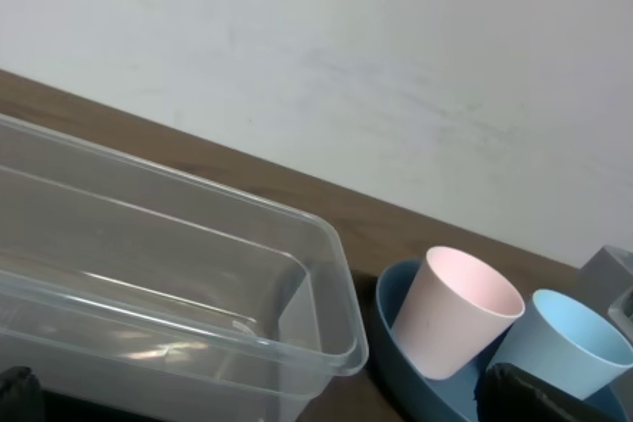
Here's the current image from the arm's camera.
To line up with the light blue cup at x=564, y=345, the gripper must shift right.
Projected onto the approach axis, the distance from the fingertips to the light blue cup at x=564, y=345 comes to 7in.
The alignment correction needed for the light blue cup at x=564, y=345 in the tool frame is 8in to the right and 6in down.
